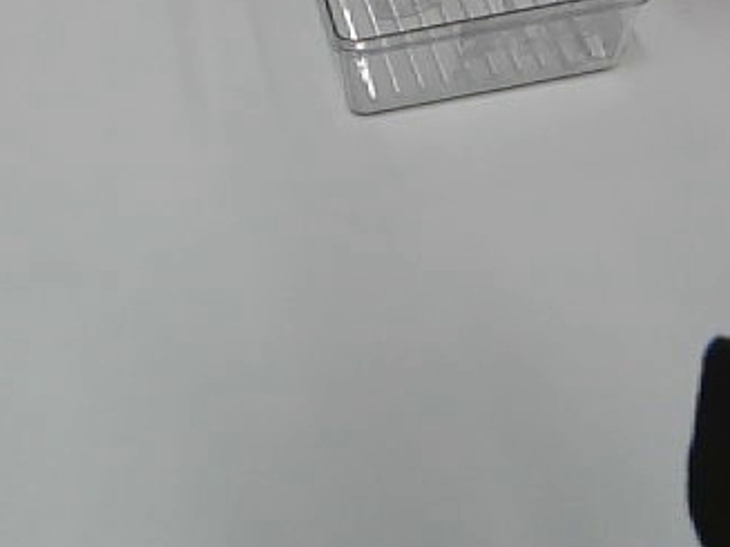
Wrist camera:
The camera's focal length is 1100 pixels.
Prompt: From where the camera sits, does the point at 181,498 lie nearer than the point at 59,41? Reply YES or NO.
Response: YES

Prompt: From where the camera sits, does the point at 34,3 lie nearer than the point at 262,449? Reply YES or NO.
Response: NO

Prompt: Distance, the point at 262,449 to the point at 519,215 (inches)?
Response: The segment joining the point at 262,449 and the point at 519,215 has a length of 5.4 in.

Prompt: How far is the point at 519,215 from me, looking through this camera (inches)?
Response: The picture puts the point at 519,215 at a depth of 17.3 in.

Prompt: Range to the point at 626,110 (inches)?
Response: From where the picture was taken, the point at 626,110 is about 18.5 in away.

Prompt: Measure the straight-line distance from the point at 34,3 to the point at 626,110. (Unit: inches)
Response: The vector from the point at 34,3 to the point at 626,110 has a length of 10.9 in.

